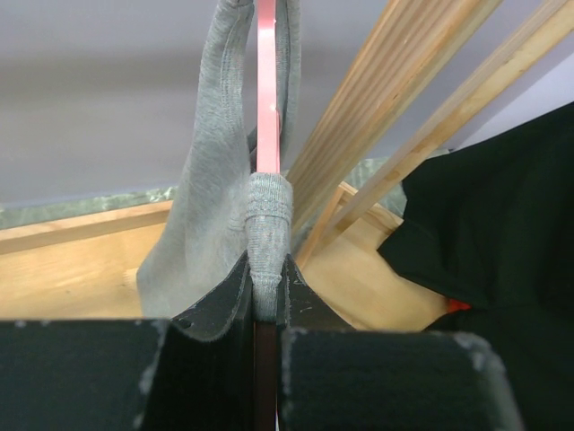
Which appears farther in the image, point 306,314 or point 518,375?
point 518,375

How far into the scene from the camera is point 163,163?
1.838ft

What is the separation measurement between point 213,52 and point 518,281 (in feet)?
1.626

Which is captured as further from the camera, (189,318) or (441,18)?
(441,18)

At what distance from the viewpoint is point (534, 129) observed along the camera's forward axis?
0.469m

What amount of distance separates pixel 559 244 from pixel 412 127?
0.372 metres

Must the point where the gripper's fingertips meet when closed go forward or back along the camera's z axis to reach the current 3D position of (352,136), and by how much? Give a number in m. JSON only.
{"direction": "forward", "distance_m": 0.095}

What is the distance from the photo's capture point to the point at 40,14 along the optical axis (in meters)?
0.307

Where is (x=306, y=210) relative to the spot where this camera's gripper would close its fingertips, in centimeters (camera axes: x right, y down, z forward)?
(2.6, -2.5, 19.4)

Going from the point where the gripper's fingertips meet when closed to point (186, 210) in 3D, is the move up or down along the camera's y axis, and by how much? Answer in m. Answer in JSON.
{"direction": "up", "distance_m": 0.022}

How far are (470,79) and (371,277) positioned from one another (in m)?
0.412

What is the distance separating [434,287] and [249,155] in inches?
20.62

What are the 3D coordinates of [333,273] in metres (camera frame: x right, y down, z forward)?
(0.084, 0.099, 0.625)

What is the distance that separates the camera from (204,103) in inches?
6.51

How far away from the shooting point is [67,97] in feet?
1.287

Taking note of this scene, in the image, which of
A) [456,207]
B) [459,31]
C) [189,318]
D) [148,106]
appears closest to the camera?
[189,318]

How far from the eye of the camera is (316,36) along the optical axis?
42.2cm

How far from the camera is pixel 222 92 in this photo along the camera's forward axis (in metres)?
0.161

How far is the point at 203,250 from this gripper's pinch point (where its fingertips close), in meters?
0.069

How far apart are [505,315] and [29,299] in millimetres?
663

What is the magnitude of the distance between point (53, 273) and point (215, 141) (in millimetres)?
461

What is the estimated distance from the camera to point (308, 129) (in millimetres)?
599

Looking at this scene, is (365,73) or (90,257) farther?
(90,257)

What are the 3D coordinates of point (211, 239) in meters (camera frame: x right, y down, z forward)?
(-0.041, 0.012, 0.196)

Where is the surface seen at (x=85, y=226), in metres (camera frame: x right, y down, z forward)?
(-0.287, 0.013, 0.500)

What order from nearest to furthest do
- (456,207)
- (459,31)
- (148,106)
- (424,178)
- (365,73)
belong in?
(459,31) → (365,73) → (148,106) → (456,207) → (424,178)

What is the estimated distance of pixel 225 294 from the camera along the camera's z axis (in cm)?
9.5
